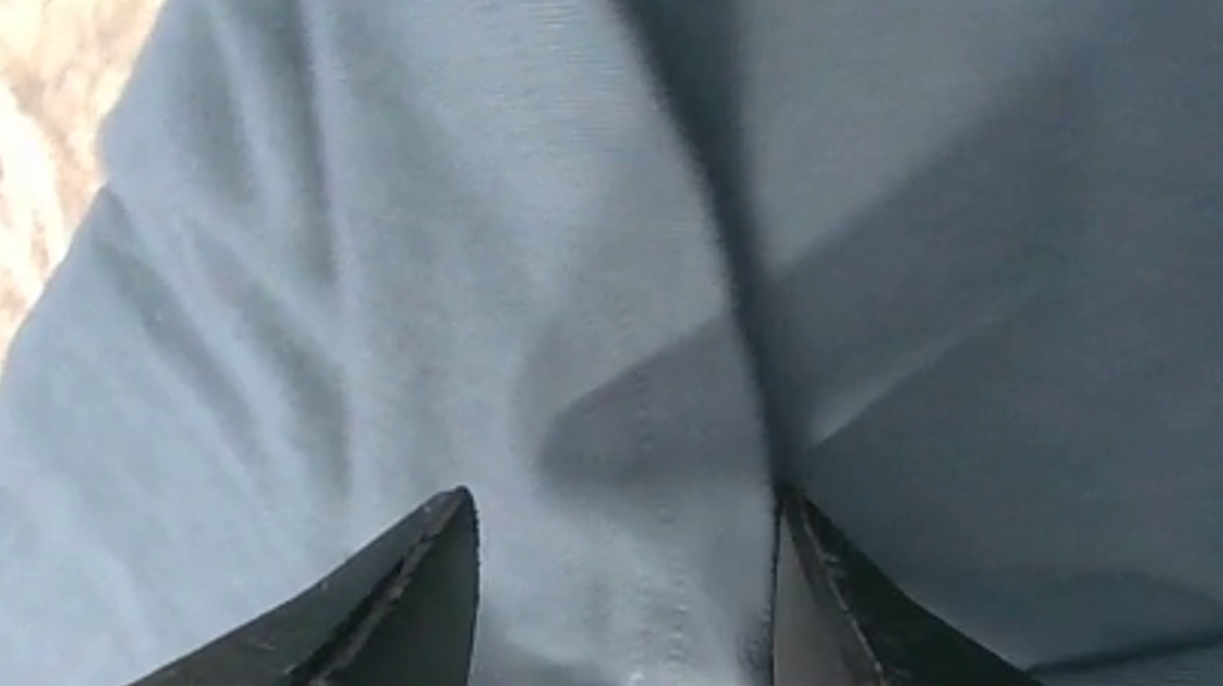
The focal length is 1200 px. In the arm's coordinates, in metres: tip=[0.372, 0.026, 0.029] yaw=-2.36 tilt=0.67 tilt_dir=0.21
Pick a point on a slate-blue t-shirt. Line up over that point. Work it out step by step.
Slate-blue t-shirt: pixel (1033, 110)
Going straight down, the gripper lands at: (653, 495)
Offset right in the image: about 0.039 m
Offset up in the image: about 0.056 m
Image right, in the arm's axes = (cos(yaw), sin(yaw)) = (cos(-2.36), sin(-2.36)) = (-0.710, -0.704)
Image up, in the arm's axes = (-sin(yaw), cos(yaw)) = (0.704, -0.710)
Move = offset right * image right + offset up * image up = 0.039 * (-0.710, -0.704) + 0.056 * (0.704, -0.710) = (0.012, -0.067) m
Target = tip + move = (0.372, 0.026) + (0.012, -0.067) = (0.384, -0.041) m
Length of the move = sqrt(0.012^2 + (-0.067)^2) = 0.068 m
Lined up already (within 0.02 m)? 0.068 >= 0.02, so no
